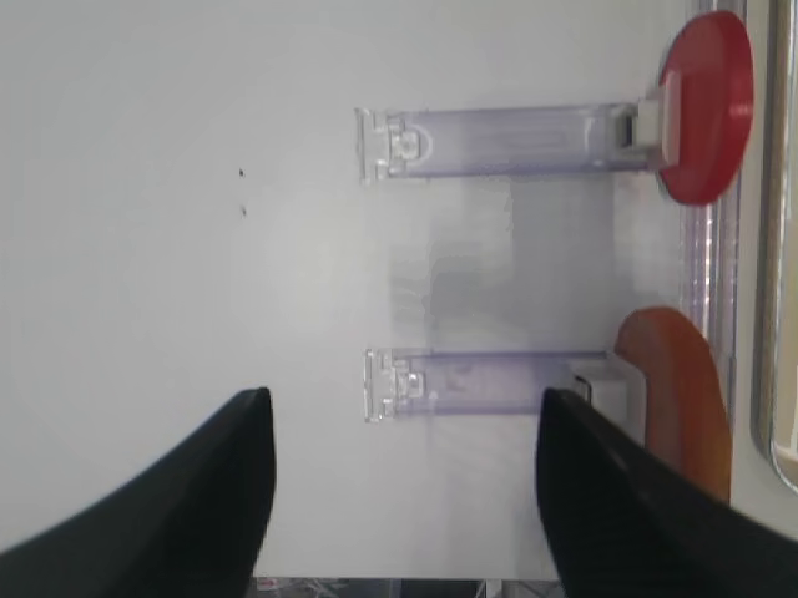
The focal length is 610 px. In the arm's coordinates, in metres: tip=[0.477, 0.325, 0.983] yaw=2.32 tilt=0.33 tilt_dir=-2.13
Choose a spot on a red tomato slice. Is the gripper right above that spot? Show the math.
Red tomato slice: pixel (706, 105)
Going straight down, the gripper lands at: (432, 300)
Offset right in the image ≈ 0.113 m
Offset up in the image ≈ 0.088 m
Image right, in the arm's axes = (cos(yaw), sin(yaw)) = (cos(2.32), sin(2.32)) = (-0.681, 0.732)
Image up, in the arm's axes = (-sin(yaw), cos(yaw)) = (-0.732, -0.681)
Move = offset right × image right + offset up × image up = 0.113 × (-0.681, 0.732) + 0.088 × (-0.732, -0.681) = (-0.141, 0.023) m
Goal = tip + move = (0.477, 0.325) + (-0.141, 0.023) = (0.336, 0.348) m
Length of the move = √((-0.141)² + 0.023²) = 0.143 m
Lined up (within 0.02 m)? 0.143 ≥ 0.02, so no
